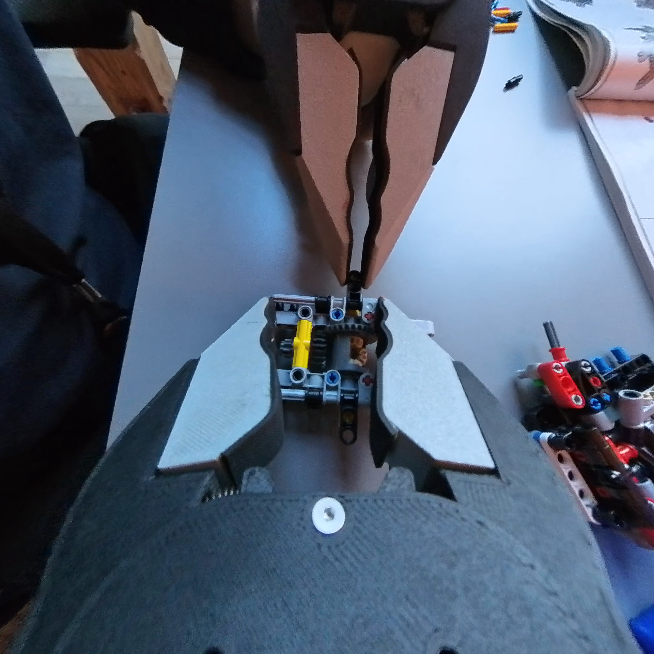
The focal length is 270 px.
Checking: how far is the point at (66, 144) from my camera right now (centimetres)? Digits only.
18.8

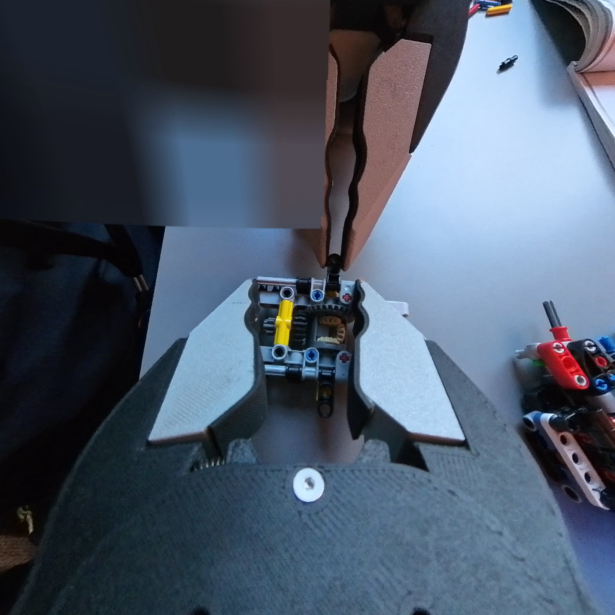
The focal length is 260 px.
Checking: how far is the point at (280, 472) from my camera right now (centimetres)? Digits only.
5.2

